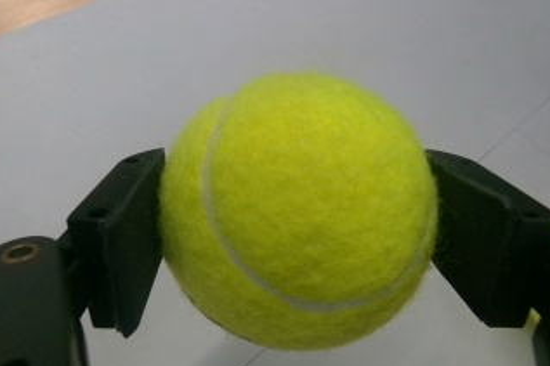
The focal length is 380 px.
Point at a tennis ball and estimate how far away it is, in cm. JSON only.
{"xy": [297, 196], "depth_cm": 7.5}
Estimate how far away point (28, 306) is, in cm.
6.0
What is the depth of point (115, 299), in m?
0.080
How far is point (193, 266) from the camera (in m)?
0.086
